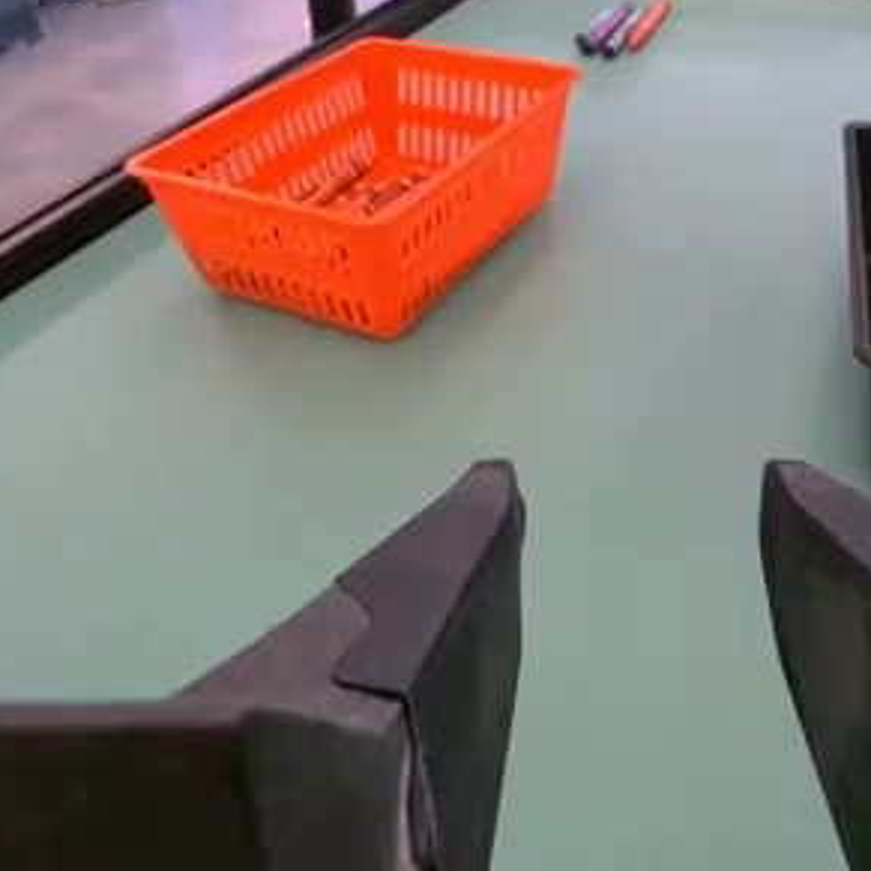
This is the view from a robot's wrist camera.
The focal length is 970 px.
the on-screen vertical direction for getting the orange bin at 345,187 to the teal-tipped crayon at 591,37 is up
The side of the image the orange bin at 345,187 must move toward to reach the teal-tipped crayon is the right.
